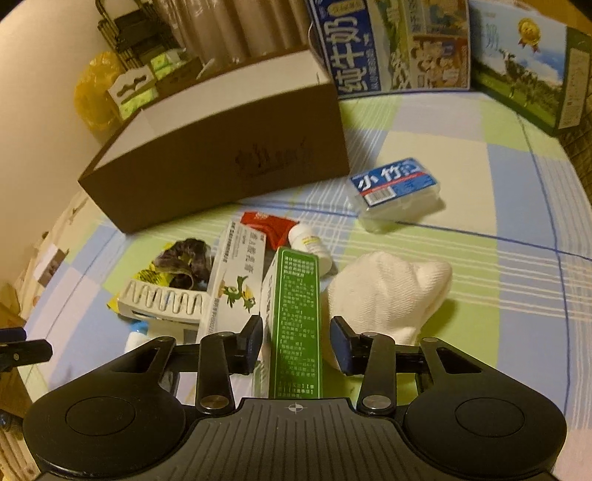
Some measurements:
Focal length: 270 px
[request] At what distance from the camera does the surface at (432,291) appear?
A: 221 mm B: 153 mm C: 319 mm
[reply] B
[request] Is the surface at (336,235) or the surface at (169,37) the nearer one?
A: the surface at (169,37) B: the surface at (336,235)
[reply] B
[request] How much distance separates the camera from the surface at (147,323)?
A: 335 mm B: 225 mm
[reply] B
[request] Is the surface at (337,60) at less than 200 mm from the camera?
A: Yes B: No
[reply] B
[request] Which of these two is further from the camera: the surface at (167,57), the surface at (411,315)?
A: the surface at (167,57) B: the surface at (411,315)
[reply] A
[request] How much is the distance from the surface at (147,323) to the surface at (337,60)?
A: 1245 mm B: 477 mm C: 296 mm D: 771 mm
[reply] B
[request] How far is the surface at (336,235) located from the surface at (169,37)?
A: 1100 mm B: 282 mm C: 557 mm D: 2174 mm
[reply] D
